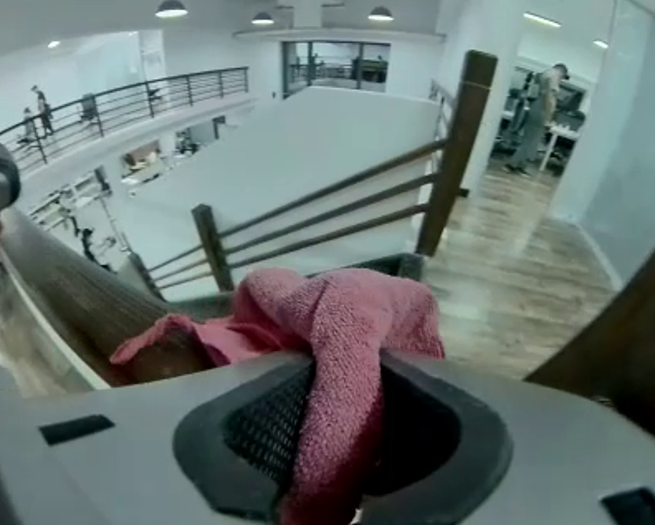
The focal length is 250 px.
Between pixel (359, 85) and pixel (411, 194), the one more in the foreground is pixel (411, 194).
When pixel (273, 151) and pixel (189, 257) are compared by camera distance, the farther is pixel (189, 257).
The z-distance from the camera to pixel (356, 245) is 6.8 feet.
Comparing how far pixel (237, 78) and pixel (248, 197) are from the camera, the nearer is pixel (248, 197).
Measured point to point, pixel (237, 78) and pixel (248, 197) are 28.4 feet apart.
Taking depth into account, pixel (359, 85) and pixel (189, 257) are 25.6 feet apart.
